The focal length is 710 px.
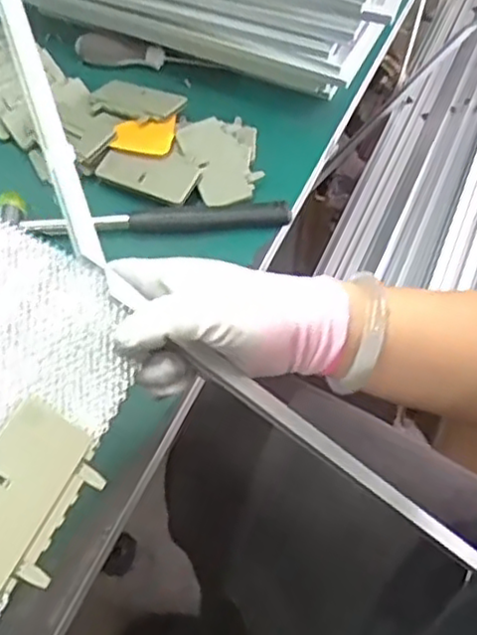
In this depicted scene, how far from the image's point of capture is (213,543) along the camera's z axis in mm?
698

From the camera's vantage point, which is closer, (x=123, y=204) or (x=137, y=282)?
(x=137, y=282)

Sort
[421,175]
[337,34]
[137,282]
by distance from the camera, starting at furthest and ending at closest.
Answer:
[421,175]
[337,34]
[137,282]

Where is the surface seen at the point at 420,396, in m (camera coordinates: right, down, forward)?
(0.113, 0.049, 0.446)

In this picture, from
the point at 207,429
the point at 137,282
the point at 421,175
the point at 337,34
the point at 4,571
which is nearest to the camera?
the point at 4,571

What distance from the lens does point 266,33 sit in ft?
1.942

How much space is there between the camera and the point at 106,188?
594 mm

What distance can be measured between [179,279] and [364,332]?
0.113 metres

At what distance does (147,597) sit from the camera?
1.101 m

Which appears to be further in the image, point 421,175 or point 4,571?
point 421,175

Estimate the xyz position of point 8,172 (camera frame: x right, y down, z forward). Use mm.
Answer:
(-202, -127, 610)

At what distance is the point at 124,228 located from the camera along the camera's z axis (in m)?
0.572

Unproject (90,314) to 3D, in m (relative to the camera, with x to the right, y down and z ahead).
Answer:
(-0.081, -0.002, 0.383)

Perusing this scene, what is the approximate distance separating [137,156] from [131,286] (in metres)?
0.238

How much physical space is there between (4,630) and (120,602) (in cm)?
72.3

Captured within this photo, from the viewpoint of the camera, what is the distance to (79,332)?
37.7 cm

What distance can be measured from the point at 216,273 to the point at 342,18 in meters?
0.283

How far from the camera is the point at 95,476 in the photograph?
0.352 m

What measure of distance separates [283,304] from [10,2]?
23.7 centimetres

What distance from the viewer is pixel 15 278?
0.379m

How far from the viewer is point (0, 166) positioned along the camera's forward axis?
614 mm

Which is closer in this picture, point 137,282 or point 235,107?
point 137,282

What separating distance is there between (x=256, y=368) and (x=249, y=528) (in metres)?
0.308
